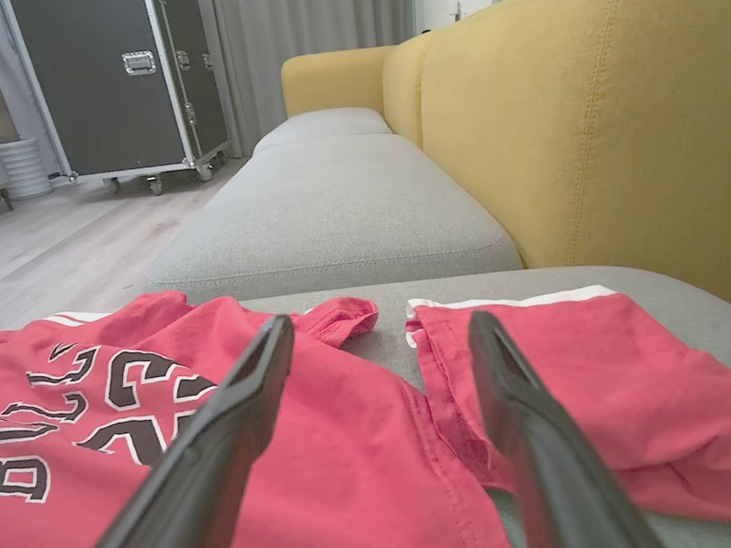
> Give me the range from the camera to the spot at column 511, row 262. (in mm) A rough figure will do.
~620 millimetres
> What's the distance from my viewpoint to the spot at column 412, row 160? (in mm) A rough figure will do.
~1031 millimetres
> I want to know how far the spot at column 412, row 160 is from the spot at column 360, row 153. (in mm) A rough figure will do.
~173 millimetres
